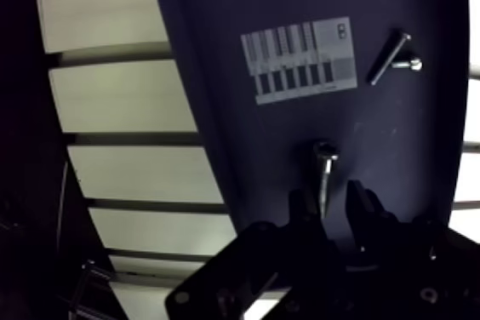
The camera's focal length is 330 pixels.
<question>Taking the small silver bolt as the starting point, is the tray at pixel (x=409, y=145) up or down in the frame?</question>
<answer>down</answer>
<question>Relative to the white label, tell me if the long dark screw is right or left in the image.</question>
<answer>right</answer>
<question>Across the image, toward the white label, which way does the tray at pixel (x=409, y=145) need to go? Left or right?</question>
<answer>left</answer>
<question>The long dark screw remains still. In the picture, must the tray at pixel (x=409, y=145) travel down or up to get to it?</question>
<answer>up</answer>
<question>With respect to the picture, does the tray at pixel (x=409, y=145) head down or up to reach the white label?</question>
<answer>up</answer>
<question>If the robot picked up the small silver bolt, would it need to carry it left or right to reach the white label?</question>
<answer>left</answer>
